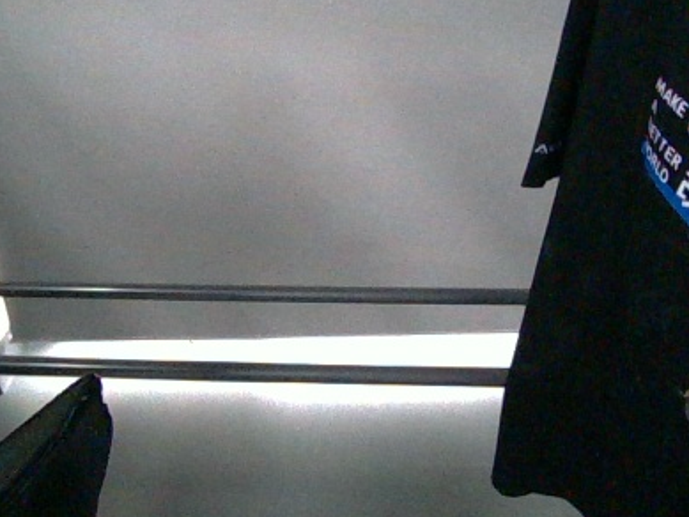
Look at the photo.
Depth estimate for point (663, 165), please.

Approximately 23.5 in

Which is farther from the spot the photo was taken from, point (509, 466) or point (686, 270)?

Point (509, 466)

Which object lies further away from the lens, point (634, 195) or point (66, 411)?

Point (634, 195)

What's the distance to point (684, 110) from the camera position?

Approximately 22.2 in

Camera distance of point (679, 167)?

Approximately 22.8 in

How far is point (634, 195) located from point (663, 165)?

Approximately 2.0 in

